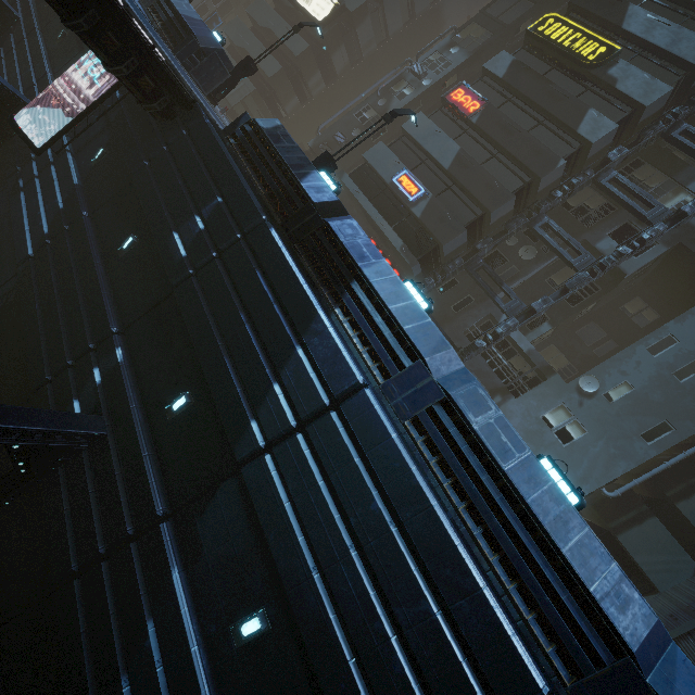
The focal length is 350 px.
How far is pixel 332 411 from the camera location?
26.2 ft

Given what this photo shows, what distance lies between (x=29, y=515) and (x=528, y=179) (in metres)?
25.1

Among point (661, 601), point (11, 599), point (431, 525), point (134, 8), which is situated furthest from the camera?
point (661, 601)

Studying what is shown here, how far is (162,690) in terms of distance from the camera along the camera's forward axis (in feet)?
23.9

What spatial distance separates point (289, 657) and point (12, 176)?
22.2 metres

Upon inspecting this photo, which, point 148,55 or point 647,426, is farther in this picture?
point 647,426

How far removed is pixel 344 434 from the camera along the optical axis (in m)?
7.68

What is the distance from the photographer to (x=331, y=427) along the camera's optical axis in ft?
25.5

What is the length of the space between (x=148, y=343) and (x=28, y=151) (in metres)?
14.0

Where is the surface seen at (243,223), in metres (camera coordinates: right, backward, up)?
(-3.14, -10.52, 3.77)

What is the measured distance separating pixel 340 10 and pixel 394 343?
36802mm

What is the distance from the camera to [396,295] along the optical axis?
909cm

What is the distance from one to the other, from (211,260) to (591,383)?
18.2 metres

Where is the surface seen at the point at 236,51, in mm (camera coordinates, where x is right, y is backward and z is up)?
(-11731, -36625, 31188)

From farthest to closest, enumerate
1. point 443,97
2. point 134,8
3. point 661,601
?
point 443,97, point 661,601, point 134,8

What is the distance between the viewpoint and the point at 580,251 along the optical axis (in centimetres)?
1761

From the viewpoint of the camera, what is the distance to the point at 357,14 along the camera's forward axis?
30.7 metres

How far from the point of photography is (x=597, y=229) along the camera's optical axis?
19438 millimetres

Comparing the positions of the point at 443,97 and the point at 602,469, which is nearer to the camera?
the point at 602,469

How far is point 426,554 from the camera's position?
6.48m

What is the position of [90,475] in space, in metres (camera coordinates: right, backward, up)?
(-7.13, -9.65, -3.54)

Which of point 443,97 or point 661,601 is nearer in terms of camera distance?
point 661,601

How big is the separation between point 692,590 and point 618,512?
3.42 meters
